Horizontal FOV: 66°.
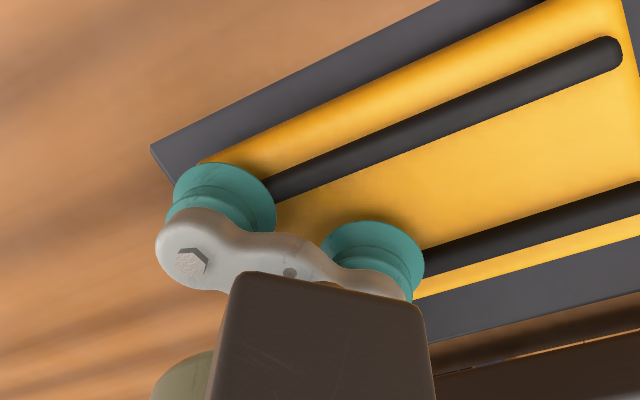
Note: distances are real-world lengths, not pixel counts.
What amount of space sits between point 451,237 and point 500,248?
0.048 feet

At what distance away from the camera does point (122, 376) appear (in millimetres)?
279

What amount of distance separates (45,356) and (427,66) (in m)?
0.253

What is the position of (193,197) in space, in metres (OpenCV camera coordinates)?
(-0.034, -0.001, 0.133)

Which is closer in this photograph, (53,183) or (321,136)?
(321,136)

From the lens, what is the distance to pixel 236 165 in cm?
15.0

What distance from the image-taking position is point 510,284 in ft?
0.566

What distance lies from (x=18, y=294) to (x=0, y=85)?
0.381 ft

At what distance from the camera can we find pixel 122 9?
13.5cm

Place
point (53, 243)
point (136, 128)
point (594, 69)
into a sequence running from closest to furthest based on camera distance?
point (594, 69) → point (136, 128) → point (53, 243)

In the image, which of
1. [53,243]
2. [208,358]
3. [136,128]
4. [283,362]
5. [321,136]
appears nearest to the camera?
[283,362]

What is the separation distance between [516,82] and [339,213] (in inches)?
2.45

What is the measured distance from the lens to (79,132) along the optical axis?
0.164 metres

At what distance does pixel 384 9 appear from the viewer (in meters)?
0.134

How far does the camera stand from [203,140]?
163mm

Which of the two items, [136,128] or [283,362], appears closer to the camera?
[283,362]

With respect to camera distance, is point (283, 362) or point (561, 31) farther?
point (561, 31)

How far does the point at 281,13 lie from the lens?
0.135 metres

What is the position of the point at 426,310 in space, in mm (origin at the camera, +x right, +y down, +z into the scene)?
(40, 41, 184)

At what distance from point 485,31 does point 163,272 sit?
16.0cm

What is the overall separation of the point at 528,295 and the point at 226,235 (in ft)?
0.364

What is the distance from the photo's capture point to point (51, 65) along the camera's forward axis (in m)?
0.147

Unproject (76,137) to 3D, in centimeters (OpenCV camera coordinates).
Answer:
(-8.2, -2.1, 16.5)
